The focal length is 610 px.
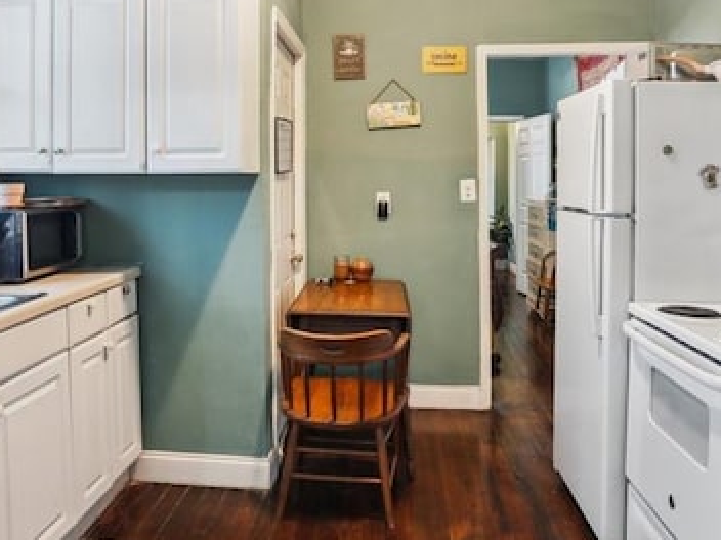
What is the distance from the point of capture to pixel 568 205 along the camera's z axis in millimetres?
2490

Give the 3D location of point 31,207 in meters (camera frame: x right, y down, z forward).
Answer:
(-1.21, -0.23, 2.16)

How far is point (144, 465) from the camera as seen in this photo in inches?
105

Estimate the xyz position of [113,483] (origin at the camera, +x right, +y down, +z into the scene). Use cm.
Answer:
(-98, 83, 246)

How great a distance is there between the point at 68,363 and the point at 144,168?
0.76m

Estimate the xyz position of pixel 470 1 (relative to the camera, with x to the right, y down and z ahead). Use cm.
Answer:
(61, -152, 329)

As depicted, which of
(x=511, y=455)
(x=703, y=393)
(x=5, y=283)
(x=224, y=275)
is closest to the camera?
(x=703, y=393)

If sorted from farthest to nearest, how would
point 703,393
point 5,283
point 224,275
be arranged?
point 224,275 > point 5,283 > point 703,393

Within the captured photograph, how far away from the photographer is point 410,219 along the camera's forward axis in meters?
3.46

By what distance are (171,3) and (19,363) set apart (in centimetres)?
139

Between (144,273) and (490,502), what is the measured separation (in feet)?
5.60

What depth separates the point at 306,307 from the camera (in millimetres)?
2813

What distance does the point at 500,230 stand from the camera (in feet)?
18.7

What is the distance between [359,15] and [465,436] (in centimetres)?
235

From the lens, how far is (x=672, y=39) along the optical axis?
123 inches

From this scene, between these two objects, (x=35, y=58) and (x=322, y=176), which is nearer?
(x=35, y=58)

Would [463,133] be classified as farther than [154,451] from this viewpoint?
Yes

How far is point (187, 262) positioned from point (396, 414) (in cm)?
105

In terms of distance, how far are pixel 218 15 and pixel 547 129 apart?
14.1 ft

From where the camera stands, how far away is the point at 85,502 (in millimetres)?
2159

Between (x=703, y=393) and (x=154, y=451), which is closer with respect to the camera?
(x=703, y=393)

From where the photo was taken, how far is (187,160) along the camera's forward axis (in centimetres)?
227

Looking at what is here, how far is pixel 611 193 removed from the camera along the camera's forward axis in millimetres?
2056
